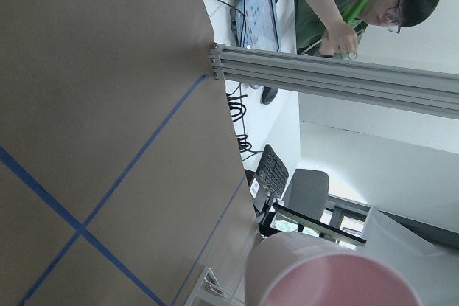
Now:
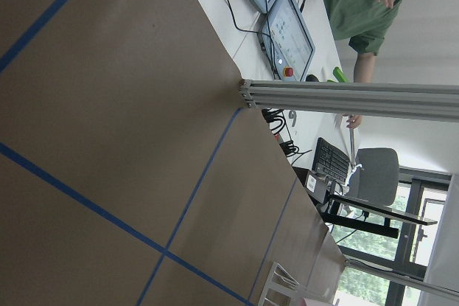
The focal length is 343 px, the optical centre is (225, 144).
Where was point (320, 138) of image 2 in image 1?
[267, 145]
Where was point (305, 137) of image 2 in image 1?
[257, 137]
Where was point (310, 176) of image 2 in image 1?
[255, 180]
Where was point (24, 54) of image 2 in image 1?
out of view
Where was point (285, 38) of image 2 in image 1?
[256, 25]
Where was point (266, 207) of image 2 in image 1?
[209, 201]
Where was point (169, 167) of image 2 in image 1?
[110, 118]
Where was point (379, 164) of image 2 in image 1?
[311, 185]
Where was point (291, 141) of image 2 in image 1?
[244, 137]
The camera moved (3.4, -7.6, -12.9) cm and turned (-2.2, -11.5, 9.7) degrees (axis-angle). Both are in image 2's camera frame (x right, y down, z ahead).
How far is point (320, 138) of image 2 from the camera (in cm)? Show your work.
Match in image 1: (267, 145)
Lens distortion: small
Without the rotation = (267, 145) rotated by (2.2, 11.5, -9.7) degrees = (338, 118)
Parallax in y = 118 − 138 = -20 px
Pixels from centre = 118 − 144 = -26 px
Depth = (focal length × move down − pixels from centre × move ahead) ÷ parallax = (343 × (-7.6) − (-26) × (-12.9)) ÷ (-20) = (-2606.8 − 335.4) ÷ (-20) = -2942.2 ÷ (-20) = 147.1 cm
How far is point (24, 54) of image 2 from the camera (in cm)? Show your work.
Match in image 1: out of view, so can't triangulate
Estimated depth ≈ 40.8 cm
